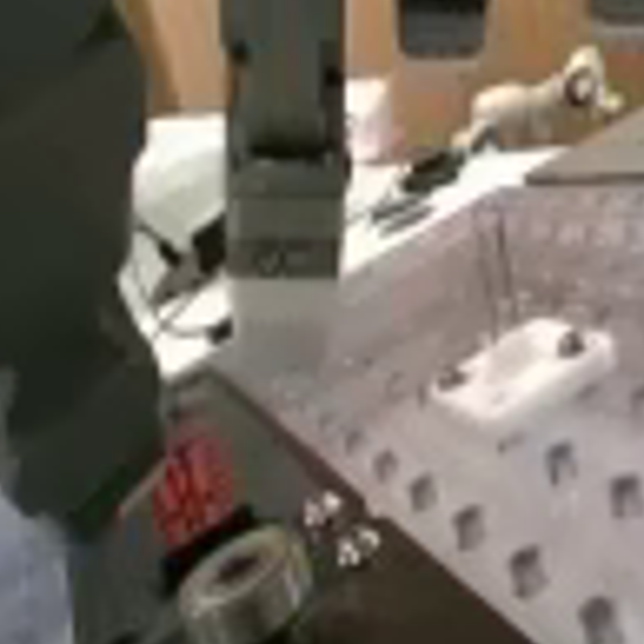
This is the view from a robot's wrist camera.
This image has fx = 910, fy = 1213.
In the depth comparison of the spot at pixel x=175, y=640 and the bearing seen at x=248, y=594, the closer one is the bearing seen at x=248, y=594.
From the look of it, the spot at pixel x=521, y=136 is 285.7 centimeters from the camera.
The estimated depth of the spot at pixel x=355, y=607 from the camera is 16.6 centimeters.
From where the picture was taken, the spot at pixel x=136, y=600 is about 21.3 centimeters away.
